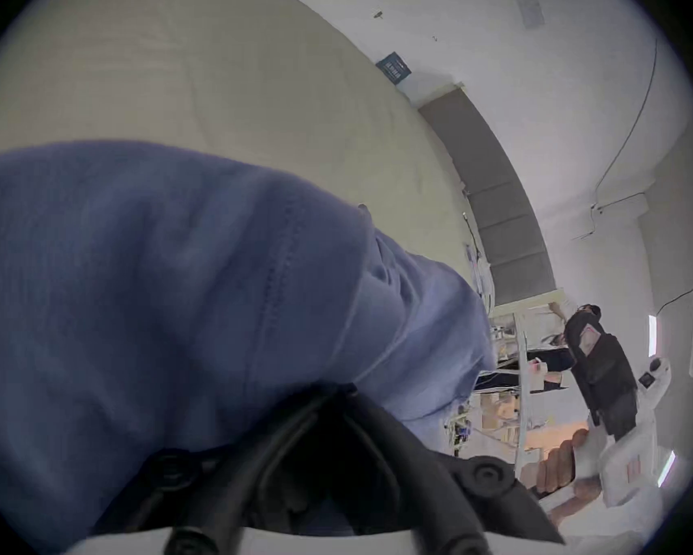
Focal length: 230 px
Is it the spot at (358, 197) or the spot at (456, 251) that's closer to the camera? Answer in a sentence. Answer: The spot at (358, 197) is closer.
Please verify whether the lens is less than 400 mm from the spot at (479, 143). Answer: no
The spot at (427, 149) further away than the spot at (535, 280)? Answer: no
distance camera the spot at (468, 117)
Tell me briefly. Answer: About 872 mm.
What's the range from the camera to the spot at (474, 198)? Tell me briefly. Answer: Close to 869 mm.
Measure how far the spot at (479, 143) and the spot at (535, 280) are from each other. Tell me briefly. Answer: About 657 mm.
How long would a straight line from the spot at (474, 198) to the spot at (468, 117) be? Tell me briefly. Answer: Around 460 mm, point to point.
